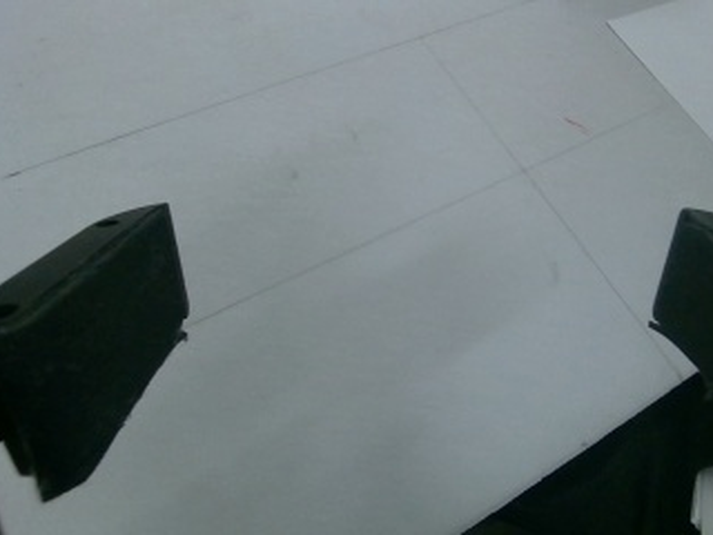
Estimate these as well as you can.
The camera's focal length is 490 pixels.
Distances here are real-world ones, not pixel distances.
Question: Find the distance between the point at (161,297) and the point at (145,308).
Answer: About 0.5 centimetres.

Question: Find the distance between the point at (255,163) and the point at (27,59).
Answer: About 11.6 centimetres.

Question: Find the distance between the point at (464,366) and the point at (74,513).
Answer: About 13.3 centimetres.

